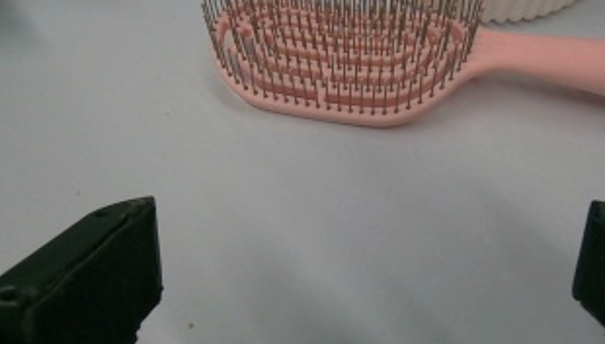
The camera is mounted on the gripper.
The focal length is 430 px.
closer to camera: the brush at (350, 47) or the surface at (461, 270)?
the surface at (461, 270)
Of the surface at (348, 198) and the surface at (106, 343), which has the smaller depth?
the surface at (106, 343)
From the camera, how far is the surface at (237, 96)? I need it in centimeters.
20.1 centimeters
